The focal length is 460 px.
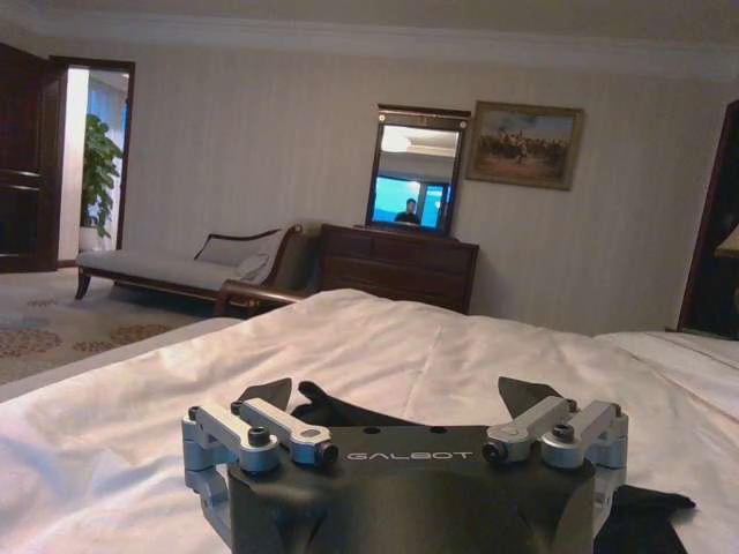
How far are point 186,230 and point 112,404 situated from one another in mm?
3835

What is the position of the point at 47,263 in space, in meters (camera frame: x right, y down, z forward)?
(-3.116, -0.177, 4.357)

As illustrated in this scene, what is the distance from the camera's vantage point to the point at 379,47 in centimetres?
365.3

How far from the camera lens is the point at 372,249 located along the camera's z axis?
3.327 metres

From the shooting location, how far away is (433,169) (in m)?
3.629

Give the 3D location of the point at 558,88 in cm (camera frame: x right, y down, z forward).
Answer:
(141.2, -146.4, 341.9)

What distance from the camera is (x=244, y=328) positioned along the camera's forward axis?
1032 millimetres

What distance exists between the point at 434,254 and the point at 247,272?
53.97 inches

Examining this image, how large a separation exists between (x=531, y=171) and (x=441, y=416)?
3180 mm

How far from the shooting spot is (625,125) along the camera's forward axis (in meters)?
3.349

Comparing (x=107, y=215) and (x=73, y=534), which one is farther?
(x=107, y=215)

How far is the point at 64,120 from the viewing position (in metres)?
4.301

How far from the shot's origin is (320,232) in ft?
11.202

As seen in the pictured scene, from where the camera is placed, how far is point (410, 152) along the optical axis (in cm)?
364.8

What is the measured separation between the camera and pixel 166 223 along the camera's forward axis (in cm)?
414.8

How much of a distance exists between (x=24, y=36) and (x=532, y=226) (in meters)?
4.775

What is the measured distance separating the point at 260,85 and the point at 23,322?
8.257ft

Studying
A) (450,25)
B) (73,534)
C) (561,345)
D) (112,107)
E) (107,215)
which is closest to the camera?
(73,534)

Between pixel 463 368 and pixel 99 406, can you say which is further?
pixel 463 368

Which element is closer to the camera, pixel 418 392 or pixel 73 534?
pixel 73 534

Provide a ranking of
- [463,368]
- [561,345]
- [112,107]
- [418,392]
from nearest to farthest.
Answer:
[418,392] → [463,368] → [561,345] → [112,107]

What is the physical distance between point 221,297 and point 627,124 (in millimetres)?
3146

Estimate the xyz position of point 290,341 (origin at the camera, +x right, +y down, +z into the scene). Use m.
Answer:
(-0.180, 0.132, 1.017)
